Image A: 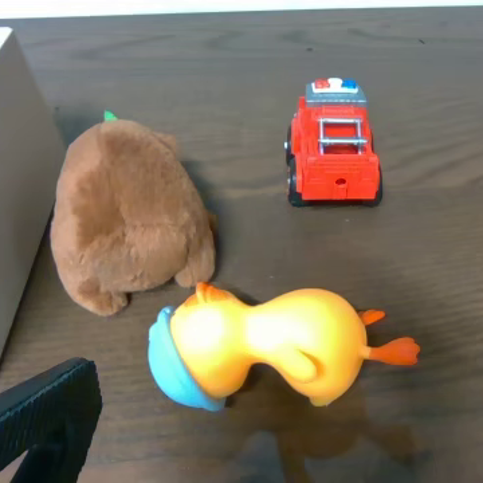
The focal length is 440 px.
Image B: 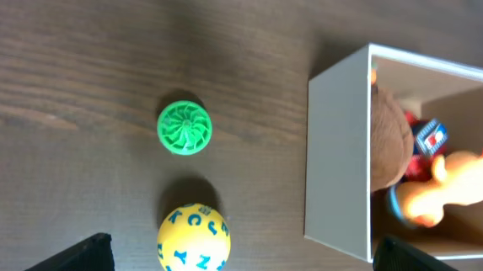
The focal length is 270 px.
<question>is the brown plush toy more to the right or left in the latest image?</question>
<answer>Right</answer>
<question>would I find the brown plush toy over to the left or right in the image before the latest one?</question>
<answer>Left</answer>
